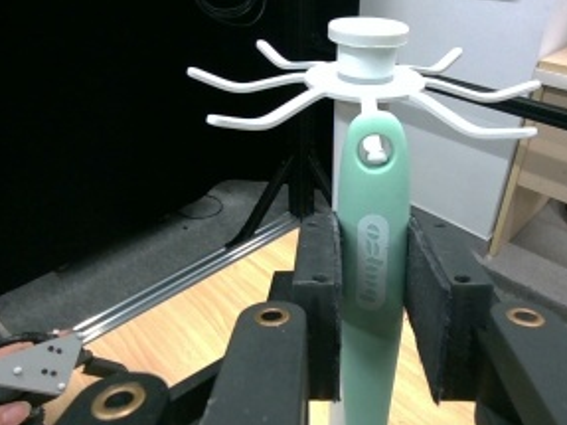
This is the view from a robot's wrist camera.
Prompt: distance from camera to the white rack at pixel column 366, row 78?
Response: 123 mm.

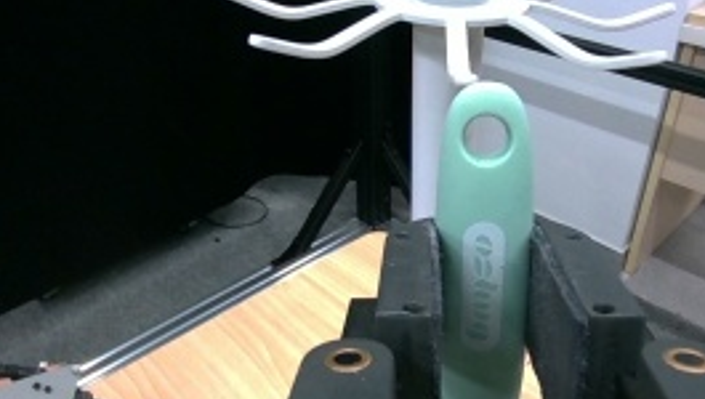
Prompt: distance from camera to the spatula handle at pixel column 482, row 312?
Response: 102 mm.

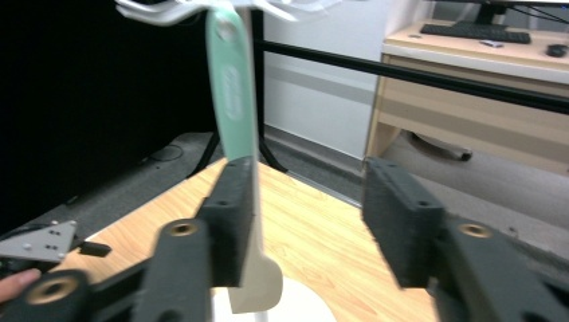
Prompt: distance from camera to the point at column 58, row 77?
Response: 1165 mm.

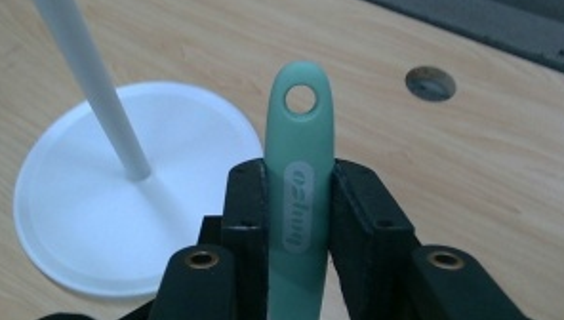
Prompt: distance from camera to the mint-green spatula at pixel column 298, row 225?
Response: 106 mm.

